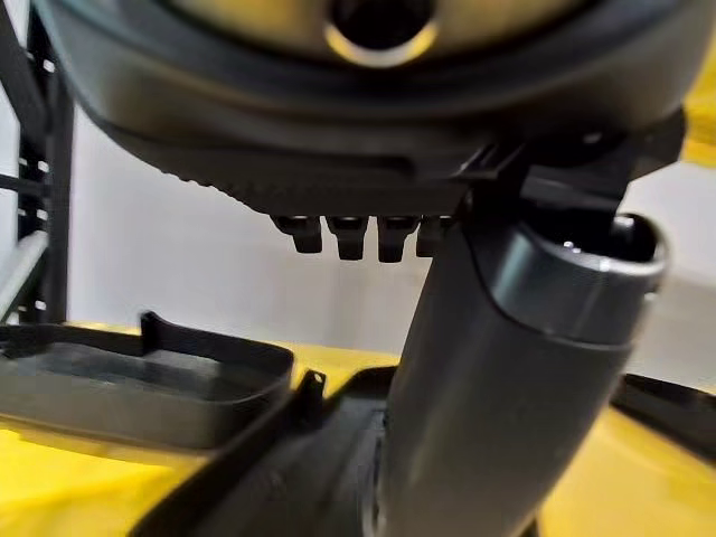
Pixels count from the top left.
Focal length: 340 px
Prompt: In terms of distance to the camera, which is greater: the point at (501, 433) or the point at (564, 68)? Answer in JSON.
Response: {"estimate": "point at (501, 433)"}

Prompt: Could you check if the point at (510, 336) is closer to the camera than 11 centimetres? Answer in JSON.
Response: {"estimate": true}

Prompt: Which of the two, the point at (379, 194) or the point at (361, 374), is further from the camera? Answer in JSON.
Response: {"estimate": "point at (361, 374)"}

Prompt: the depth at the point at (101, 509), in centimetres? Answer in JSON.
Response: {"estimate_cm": 12.8}

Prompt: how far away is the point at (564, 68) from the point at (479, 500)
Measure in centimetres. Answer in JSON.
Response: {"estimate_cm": 8.8}

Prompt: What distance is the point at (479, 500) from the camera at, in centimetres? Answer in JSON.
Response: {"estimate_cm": 7.9}

